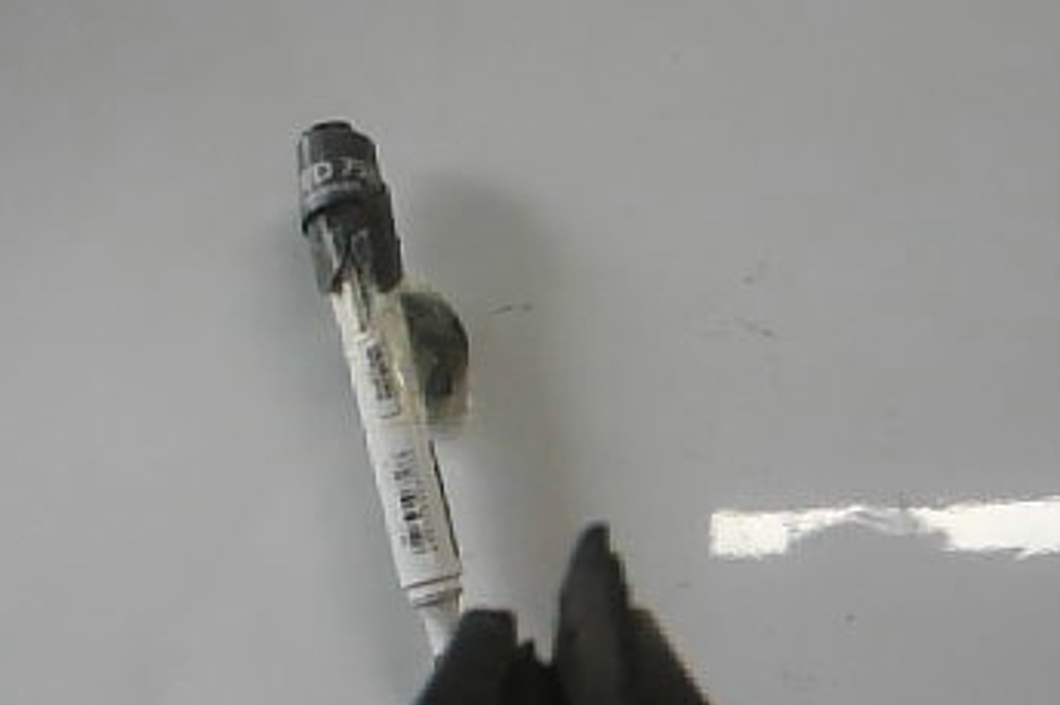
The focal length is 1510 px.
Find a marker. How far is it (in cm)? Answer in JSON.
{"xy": [346, 195], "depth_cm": 34.9}
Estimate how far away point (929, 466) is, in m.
0.365
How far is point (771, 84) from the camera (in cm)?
38.6
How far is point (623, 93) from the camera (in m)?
0.387
